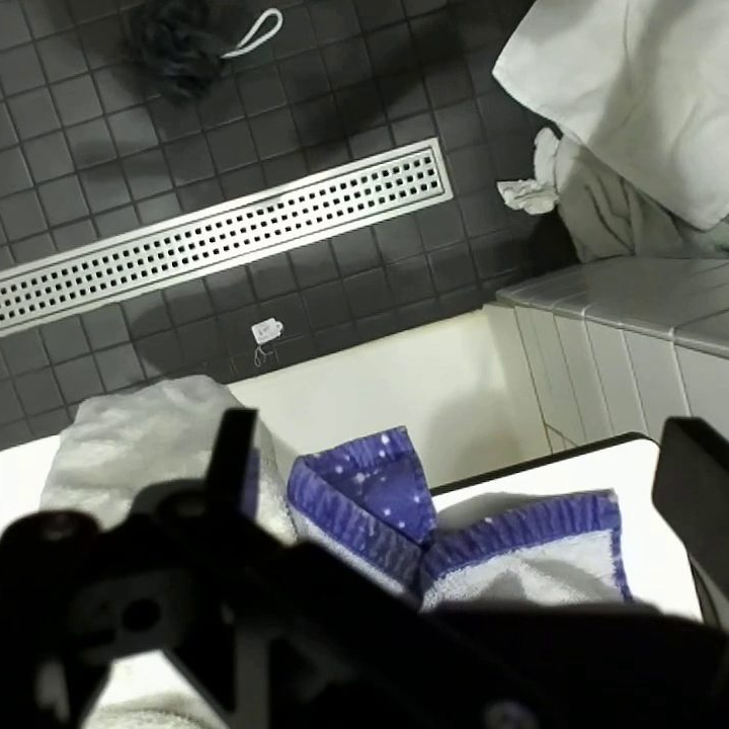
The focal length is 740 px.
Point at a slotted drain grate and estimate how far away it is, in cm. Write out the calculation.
Position in the image: (83, 277)
Edges: (65, 252), (83, 312)
Apparent span = sqrt((83 - 65)^2 + (312 - 252)^2) = 63 px
Actual span ≈ 7.5 cm
Depth = focal length * actual span / apparent span = 740 * 7.5 / 63 = 88.1 cm
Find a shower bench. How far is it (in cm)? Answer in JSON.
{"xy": [589, 473], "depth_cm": 39.9}
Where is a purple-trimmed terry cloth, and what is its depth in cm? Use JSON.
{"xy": [529, 532], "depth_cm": 38.2}
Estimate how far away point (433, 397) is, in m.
0.934
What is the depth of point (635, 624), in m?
0.094
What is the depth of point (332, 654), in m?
0.080
